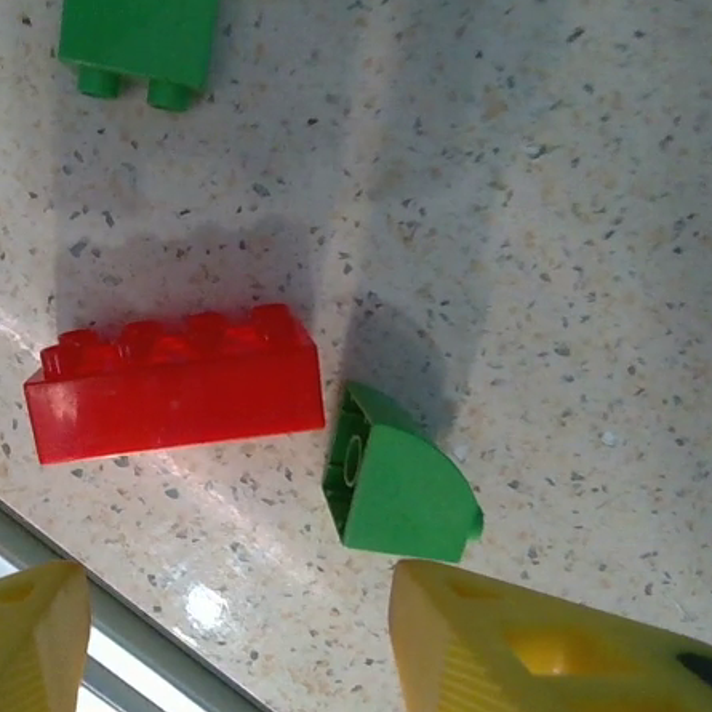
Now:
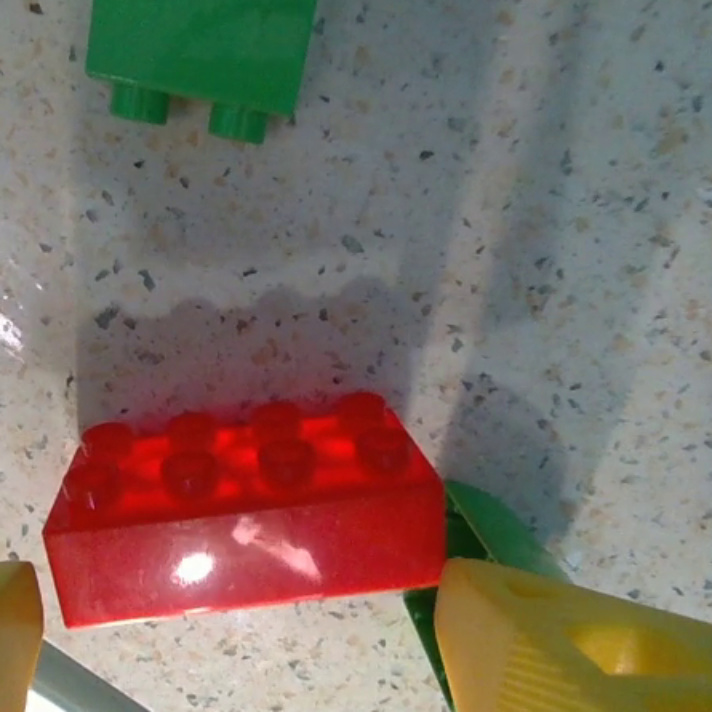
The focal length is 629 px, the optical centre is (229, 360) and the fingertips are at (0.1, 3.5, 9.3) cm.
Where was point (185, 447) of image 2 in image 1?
[133, 336]
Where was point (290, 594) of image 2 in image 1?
[208, 436]
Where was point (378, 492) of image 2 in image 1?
[268, 354]
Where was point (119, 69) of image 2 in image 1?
[81, 55]
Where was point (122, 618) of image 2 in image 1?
[82, 456]
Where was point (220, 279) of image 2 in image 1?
[162, 217]
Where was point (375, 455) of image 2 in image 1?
[268, 329]
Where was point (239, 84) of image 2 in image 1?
[166, 63]
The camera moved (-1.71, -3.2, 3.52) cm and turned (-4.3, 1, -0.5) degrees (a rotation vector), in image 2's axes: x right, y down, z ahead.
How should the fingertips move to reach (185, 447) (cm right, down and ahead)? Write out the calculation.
Same point in image 1: (133, 336)
Lens distortion: small
Without the rotation = (133, 336) rotated by (4.3, -1, 0.5) degrees = (122, 287)
Disparity in y = 287 - 447 = -160 px
Pixels from centre = 287 - 360 = -73 px
Depth = (focal length · move down - pixels from centre · move ahead) / disparity = (629 · (-3.2) - (-73) · 3.52) / (-160) = (-2012.8 - (-256.96)) / (-160) = -1755.84 / (-160) = 11.0 cm
Right of the camera = (x - centre x) · depth / focal length = (185 - 229) · 11.0 / 629 = -0.8 cm
Down from the camera = (y - centre y) · depth / focal length = (447 - 360) · 11.0 / 629 = 1.5 cm
Offset = (right, down, depth) - fingertips = (-0.8, 1.5, 11.0) - (0.1, 3.5, 9.3) = (-0.9, -2.0, 1.7) cm
If I closed now, would that point be between the fingertips? no
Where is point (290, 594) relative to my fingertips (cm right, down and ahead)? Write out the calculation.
Same point in image 1: (208, 436)
Lens distortion: small
Without the rotation = (208, 436) rotated by (4.3, -1, 0.5) degrees = (197, 388)
Disparity in y = 388 - 594 = -206 px
Pixels from centre = 388 - 360 = 28 px
Depth = (focal length · move down - pixels from centre · move ahead) / disparity = (629 · (-3.2) - 28 · 3.52) / (-206) = (-2012.8 - 98.56) / (-206) = -2111.36 / (-206) = 10.2 cm
Right of the camera = (x - centre x) · depth / focal length = (290 - 229) · 10.2 / 629 = 1.0 cm
Down from the camera = (y - centre y) · depth / focal length = (594 - 360) · 10.2 / 629 = 3.8 cm
Offset = (right, down, depth) - fingertips = (1.0, 3.8, 10.2) - (0.1, 3.5, 9.3) = (0.9, 0.3, 0.9) cm
If I closed now, would that point be between the fingertips? maybe
